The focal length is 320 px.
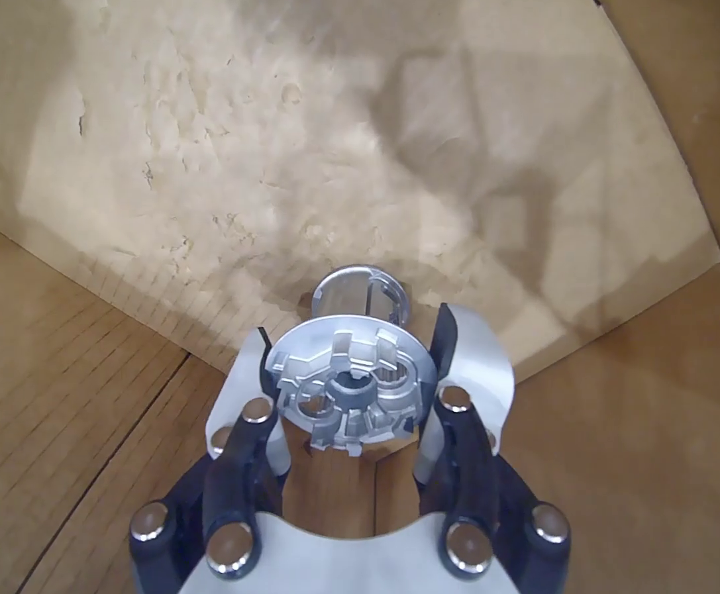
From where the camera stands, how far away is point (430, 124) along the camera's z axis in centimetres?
11.3

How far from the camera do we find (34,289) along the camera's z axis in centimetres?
14.3

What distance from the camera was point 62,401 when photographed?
12.5 centimetres

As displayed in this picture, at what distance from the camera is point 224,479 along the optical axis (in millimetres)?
68

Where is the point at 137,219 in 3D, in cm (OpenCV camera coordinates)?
(-9.8, -3.3, 14.0)

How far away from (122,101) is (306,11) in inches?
2.96

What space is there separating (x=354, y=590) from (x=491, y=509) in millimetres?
31

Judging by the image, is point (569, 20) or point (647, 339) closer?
point (569, 20)

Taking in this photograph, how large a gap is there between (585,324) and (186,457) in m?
0.199

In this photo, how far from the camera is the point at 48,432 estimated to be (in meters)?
0.115

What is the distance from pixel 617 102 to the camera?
0.339ft

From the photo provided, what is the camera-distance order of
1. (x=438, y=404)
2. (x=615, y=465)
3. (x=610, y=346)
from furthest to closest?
(x=610, y=346) → (x=615, y=465) → (x=438, y=404)

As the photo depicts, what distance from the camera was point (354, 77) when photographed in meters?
0.108

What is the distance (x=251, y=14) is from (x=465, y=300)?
0.134 metres

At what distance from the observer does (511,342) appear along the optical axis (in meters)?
0.157

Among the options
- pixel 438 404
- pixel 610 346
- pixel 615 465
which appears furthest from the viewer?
pixel 610 346

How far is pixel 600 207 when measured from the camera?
0.399 feet

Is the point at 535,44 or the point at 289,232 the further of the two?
the point at 289,232

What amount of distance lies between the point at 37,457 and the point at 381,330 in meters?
0.133

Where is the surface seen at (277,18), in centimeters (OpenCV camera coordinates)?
(-2.7, -8.9, 10.1)

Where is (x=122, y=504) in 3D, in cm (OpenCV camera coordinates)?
(-9.2, 8.1, 11.8)

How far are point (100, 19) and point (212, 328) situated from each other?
131 mm
